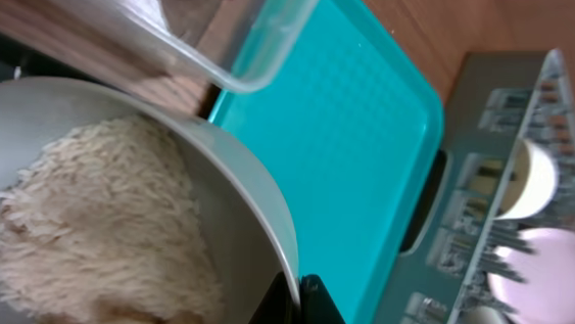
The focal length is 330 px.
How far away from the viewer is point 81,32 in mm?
201

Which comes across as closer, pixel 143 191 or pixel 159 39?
pixel 143 191

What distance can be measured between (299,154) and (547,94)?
0.430 meters

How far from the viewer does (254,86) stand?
0.545 feet

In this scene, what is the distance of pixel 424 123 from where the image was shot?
433mm

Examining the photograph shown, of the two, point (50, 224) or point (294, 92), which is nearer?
point (50, 224)

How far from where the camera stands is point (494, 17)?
1.694 ft

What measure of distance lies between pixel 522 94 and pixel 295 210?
0.327 meters

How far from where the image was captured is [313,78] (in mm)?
312

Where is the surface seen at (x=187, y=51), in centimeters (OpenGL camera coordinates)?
(-4.5, 5.0, -15.3)

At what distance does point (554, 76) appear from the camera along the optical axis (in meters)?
0.451

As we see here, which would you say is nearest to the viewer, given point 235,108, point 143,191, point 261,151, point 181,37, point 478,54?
point 143,191

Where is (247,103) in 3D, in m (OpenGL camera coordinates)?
(-0.033, 0.048, -0.276)

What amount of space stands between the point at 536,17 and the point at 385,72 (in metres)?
0.348

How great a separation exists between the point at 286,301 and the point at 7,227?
117 mm

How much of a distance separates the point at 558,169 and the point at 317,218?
630 millimetres

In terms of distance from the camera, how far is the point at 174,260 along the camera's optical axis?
0.136 metres

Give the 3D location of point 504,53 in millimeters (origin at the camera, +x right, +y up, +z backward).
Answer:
(296, 148, -444)

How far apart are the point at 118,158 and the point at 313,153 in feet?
0.719

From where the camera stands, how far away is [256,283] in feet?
0.416

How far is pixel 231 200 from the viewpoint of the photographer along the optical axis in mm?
124

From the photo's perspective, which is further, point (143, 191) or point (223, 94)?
point (223, 94)

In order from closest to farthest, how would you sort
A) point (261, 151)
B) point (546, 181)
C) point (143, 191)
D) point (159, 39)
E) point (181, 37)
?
point (143, 191)
point (159, 39)
point (181, 37)
point (261, 151)
point (546, 181)
